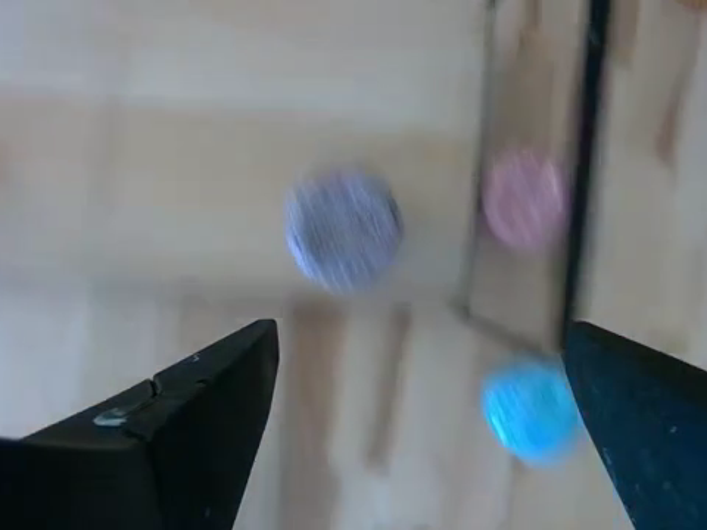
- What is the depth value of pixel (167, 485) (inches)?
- 2.5 inches
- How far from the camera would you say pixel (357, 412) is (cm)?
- 33.5 centimetres
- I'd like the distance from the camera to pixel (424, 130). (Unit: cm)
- 29.2 centimetres
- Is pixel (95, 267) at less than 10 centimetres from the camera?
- No
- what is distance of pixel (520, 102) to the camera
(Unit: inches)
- 13.3 inches
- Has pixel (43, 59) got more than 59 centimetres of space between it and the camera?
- No
